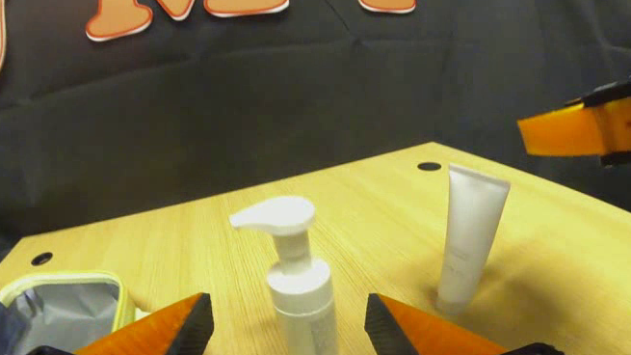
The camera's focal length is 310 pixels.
[INFO] point <355, 86> distance from viewpoint: 67.7 centimeters
[INFO] the white pump bottle near <302, 294> vs the white tube near <471, 236> farther: the white tube
[INFO] point <487, 122> distance from viewpoint: 81.8 centimeters
